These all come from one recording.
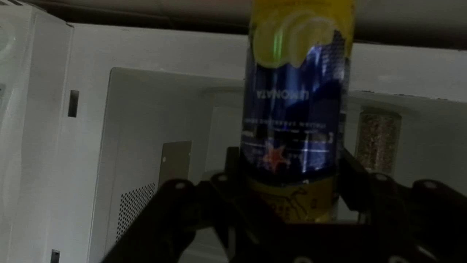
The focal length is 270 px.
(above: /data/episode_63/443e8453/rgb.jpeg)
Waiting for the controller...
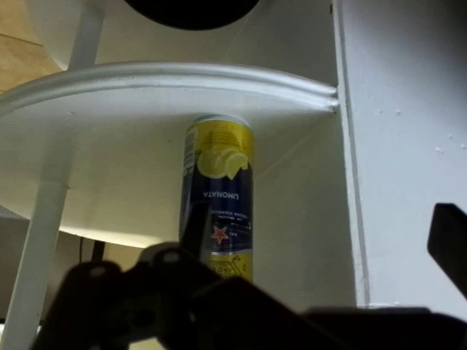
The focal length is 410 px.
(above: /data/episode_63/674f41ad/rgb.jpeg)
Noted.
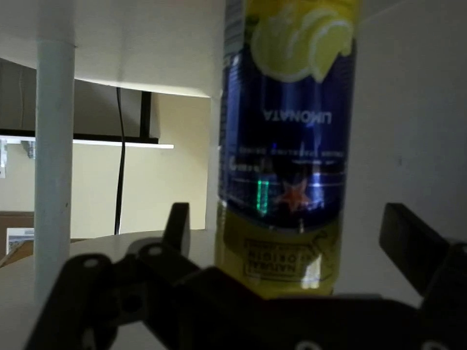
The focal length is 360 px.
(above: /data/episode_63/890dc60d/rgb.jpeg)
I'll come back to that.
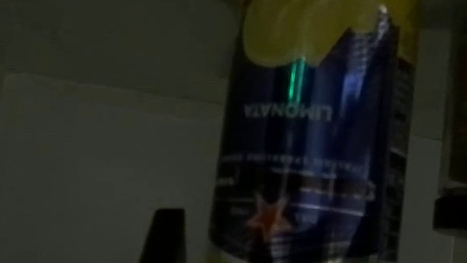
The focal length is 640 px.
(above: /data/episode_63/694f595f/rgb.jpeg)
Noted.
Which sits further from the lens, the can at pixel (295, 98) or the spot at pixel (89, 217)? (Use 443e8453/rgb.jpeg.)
The spot at pixel (89, 217)

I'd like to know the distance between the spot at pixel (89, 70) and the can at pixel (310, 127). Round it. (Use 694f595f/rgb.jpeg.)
About 28 cm

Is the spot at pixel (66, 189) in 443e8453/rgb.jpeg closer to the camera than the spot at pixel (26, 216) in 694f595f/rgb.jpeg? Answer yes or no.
Yes

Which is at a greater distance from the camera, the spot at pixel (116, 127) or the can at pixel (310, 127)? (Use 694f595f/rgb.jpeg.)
The spot at pixel (116, 127)

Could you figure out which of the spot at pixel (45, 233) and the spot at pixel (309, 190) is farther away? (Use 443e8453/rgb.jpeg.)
The spot at pixel (45, 233)

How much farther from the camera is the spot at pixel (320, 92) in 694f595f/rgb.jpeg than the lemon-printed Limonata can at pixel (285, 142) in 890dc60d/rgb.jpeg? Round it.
4 cm

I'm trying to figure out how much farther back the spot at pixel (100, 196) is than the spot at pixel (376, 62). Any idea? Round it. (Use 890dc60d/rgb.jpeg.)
About 207 cm

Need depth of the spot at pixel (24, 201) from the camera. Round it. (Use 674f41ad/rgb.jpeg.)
About 55 cm

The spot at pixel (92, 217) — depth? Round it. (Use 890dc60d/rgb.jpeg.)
About 228 cm

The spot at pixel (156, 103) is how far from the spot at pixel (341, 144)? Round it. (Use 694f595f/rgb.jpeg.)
About 31 cm

